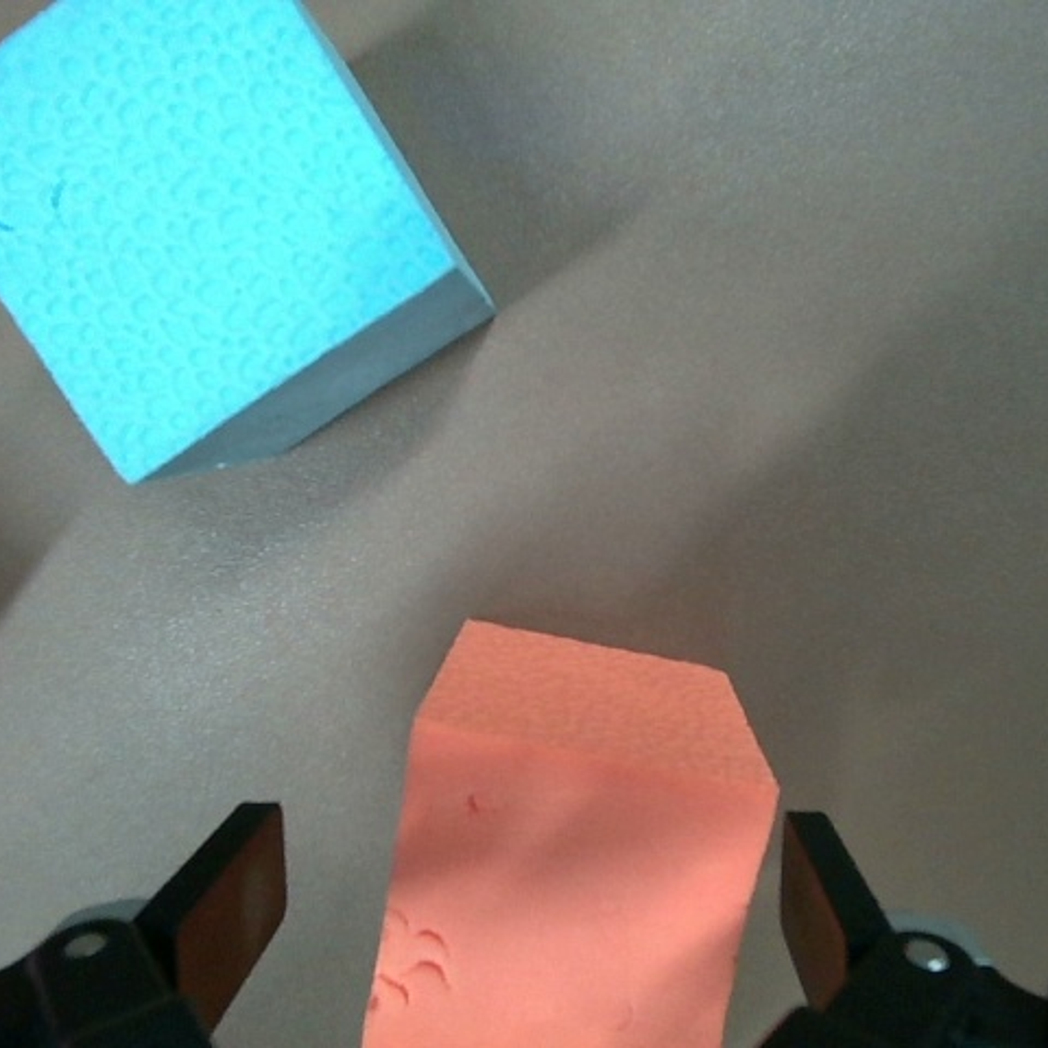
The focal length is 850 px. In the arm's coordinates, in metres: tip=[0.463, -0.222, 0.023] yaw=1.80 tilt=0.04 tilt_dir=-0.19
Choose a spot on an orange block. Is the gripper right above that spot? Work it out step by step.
Orange block: pixel (588, 808)
Spot straight below the gripper: (534, 853)
Error right in the image ~ 0.011 m
Error up in the image ~ 0.022 m
Image right, in the arm's axes = (cos(yaw), sin(yaw)) = (cos(1.80), sin(1.80)) = (-0.227, 0.974)
Image up, in the arm's axes = (-sin(yaw), cos(yaw)) = (-0.974, -0.227)
Move = error right * image right + error up * image up = 0.011 * (-0.227, 0.974) + 0.022 * (-0.974, -0.227) = (-0.024, 0.006) m
New position = tip + move = (0.463, -0.222) + (-0.024, 0.006) = (0.439, -0.216) m
Distance to move = sqrt((-0.024)**2 + 0.006**2) = 0.025 m
Lined up (within 0.02 m)? 0.025 >= 0.02, so no
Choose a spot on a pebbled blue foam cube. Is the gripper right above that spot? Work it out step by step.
Pebbled blue foam cube: pixel (171, 180)
Spot straight below the gripper: (534, 853)
Error right in the image ~ -0.046 m
Error up in the image ~ 0.117 m
Image right, in the arm's axes = (cos(yaw), sin(yaw)) = (cos(1.80), sin(1.80)) = (-0.227, 0.974)
Image up, in the arm's axes = (-sin(yaw), cos(yaw)) = (-0.974, -0.227)
Move = error right * image right + error up * image up = -0.046 * (-0.227, 0.974) + 0.117 * (-0.974, -0.227) = (-0.104, -0.071) m
New position = tip + move = (0.463, -0.222) + (-0.104, -0.071) = (0.359, -0.293) m
Distance to move = sqrt((-0.104)**2 + (-0.071)**2) = 0.126 m
Lined up (within 0.02 m)? 0.126 >= 0.02, so no
